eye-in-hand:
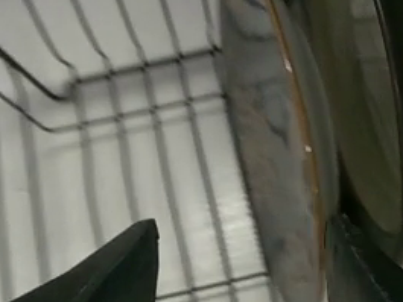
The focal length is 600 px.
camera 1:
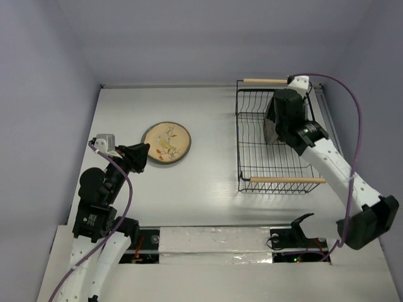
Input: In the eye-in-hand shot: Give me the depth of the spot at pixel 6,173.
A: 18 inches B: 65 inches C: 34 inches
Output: A: 18 inches
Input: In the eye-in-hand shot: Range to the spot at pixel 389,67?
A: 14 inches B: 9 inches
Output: B: 9 inches
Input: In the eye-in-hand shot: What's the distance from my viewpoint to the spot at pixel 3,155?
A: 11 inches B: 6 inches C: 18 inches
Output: C: 18 inches
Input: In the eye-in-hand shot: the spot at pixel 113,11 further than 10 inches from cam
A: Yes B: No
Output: A: Yes
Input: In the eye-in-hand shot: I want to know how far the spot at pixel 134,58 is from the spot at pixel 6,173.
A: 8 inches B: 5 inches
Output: B: 5 inches
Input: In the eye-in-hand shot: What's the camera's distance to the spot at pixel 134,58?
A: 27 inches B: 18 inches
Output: B: 18 inches
